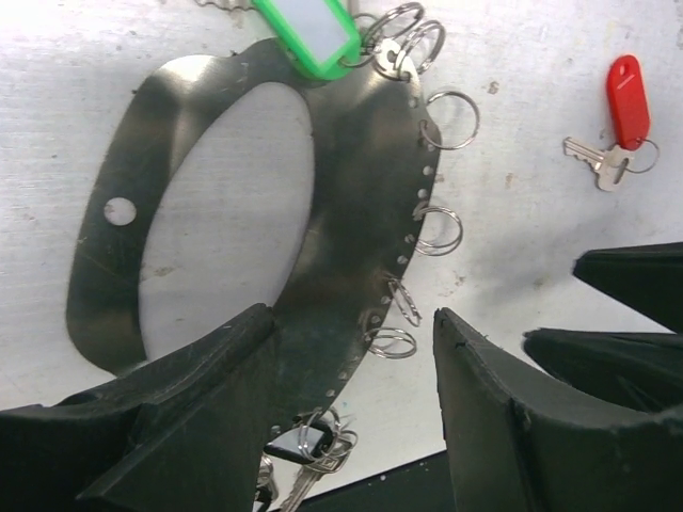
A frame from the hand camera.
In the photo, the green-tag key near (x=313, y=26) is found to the left of the gripper.
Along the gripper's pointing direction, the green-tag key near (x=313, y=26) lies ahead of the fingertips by 0.07 m.
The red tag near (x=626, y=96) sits 0.18 m from the gripper's fingertips.
